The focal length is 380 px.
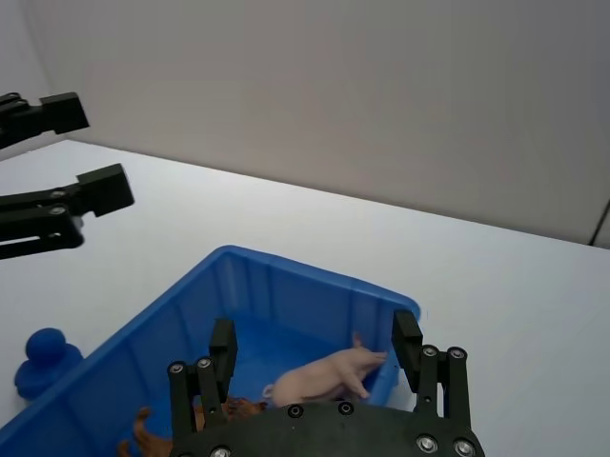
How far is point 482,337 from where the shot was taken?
1.089ft

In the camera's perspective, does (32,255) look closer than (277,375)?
No

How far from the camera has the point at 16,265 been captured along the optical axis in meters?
0.442

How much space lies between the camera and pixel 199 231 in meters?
0.488

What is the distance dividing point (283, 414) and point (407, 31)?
1.430 ft

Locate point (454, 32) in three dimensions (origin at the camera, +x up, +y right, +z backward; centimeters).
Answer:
(21.2, 16.2, -40.1)

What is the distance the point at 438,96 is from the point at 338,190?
0.634ft

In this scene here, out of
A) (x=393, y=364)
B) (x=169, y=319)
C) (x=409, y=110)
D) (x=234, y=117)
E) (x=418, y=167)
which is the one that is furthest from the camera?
(x=234, y=117)

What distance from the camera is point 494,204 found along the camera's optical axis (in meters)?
0.472

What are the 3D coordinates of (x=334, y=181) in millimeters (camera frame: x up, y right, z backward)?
(72, 45, -564)

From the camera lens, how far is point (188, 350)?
0.312 m

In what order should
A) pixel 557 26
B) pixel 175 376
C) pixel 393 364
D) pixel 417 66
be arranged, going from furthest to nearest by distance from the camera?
pixel 417 66 > pixel 557 26 > pixel 393 364 > pixel 175 376

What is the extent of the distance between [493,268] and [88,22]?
72.2cm

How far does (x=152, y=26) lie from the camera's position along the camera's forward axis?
1.860 ft

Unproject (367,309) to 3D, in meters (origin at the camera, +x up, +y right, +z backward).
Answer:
(-0.062, 0.048, -0.285)

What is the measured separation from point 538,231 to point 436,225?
0.406 ft

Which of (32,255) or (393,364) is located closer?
(393,364)

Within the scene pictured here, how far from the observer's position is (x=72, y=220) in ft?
0.480

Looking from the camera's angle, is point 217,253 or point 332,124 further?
point 332,124

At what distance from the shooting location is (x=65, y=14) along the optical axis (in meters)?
0.638

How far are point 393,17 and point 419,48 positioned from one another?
0.046 metres

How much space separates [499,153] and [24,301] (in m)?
0.555

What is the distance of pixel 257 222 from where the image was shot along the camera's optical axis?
503 millimetres
